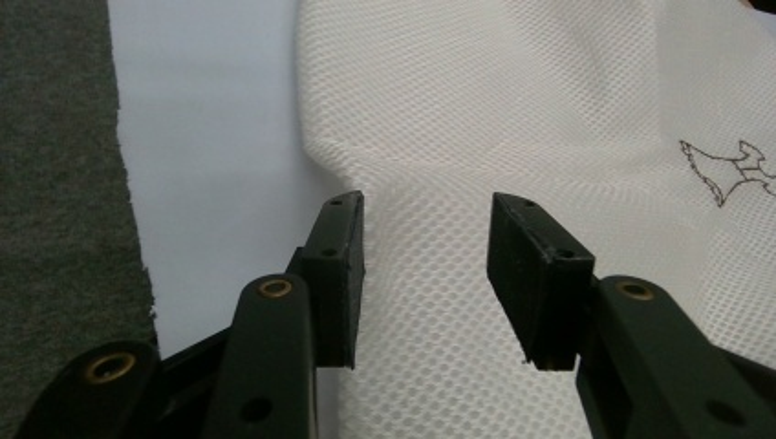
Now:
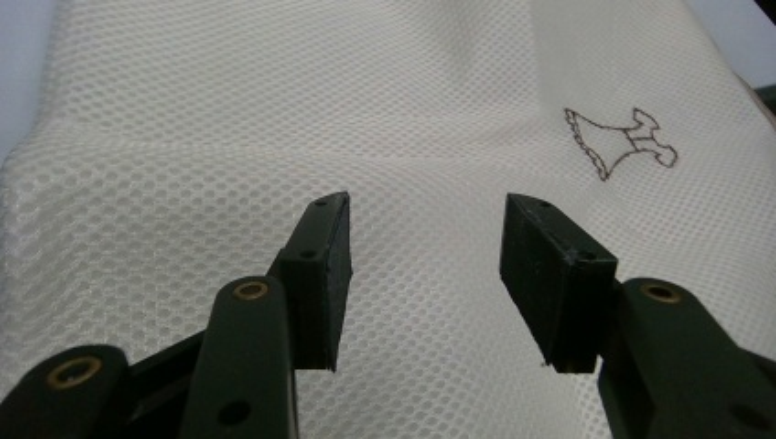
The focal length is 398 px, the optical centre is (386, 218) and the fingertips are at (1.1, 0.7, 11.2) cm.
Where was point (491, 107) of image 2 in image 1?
[622, 137]
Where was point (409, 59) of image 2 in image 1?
[553, 93]
